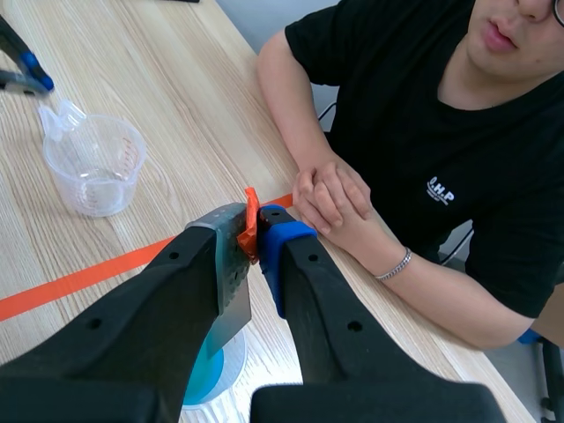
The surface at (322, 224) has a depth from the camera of 0.484 m.
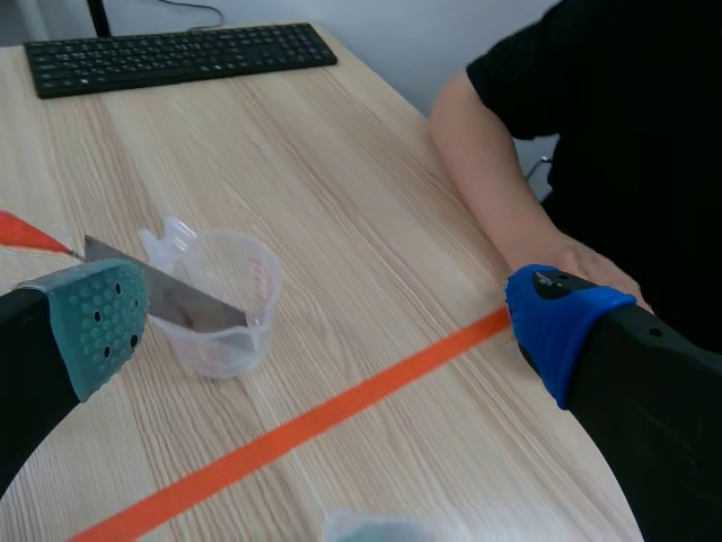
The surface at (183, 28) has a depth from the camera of 0.821 m.
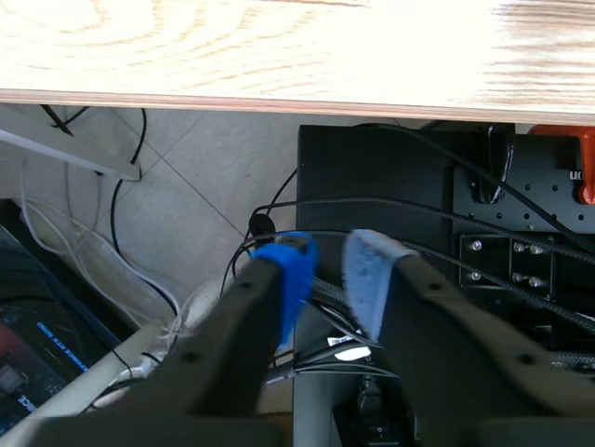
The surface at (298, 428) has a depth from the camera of 0.368 m.
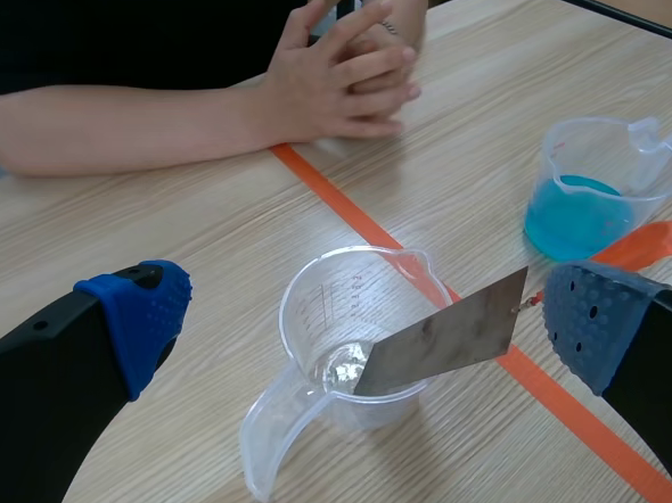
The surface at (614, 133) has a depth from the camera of 0.347 m.
